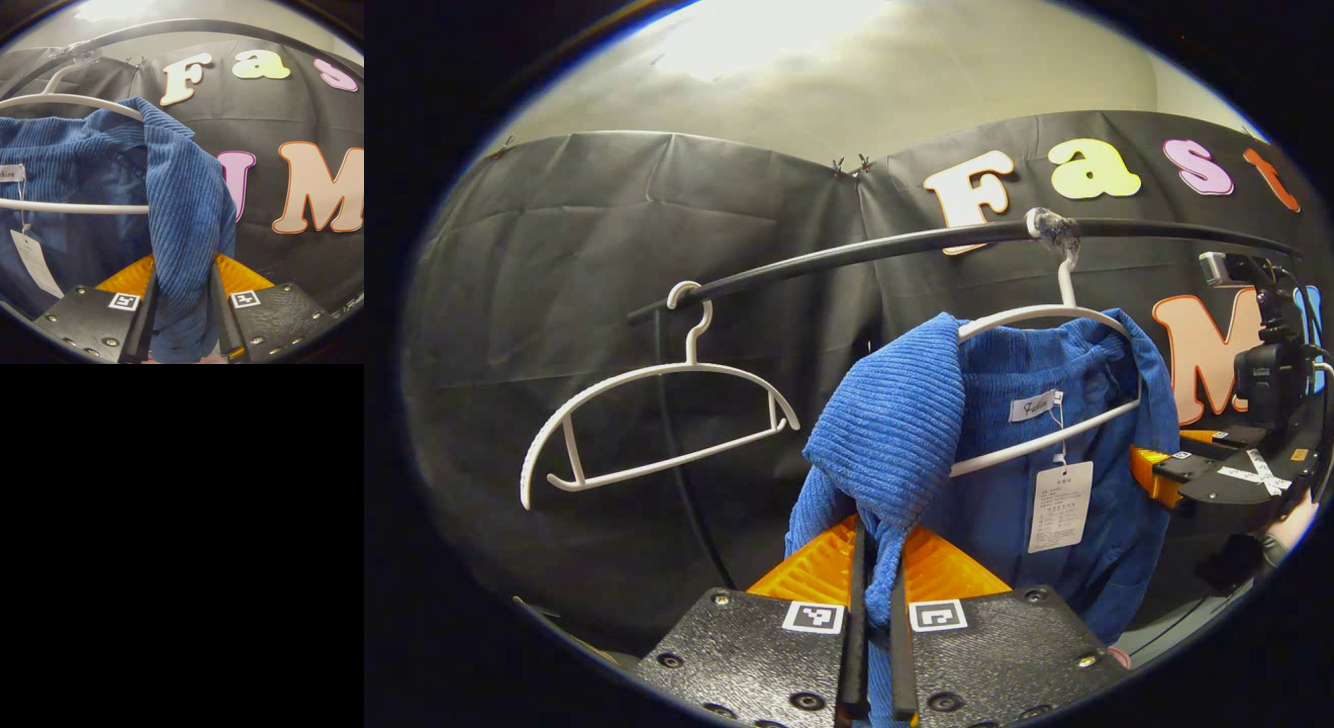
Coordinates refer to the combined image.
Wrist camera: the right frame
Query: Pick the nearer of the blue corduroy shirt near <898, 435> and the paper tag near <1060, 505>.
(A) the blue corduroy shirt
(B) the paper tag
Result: A
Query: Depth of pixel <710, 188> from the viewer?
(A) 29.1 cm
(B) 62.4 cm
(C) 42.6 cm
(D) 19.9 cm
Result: B
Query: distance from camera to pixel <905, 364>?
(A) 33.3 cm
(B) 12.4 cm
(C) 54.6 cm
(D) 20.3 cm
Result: B
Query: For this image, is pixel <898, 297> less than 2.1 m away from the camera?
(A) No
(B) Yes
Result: B
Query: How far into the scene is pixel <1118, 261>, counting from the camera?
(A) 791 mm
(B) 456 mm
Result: B
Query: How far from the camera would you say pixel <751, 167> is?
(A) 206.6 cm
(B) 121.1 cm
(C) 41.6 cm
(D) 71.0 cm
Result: D
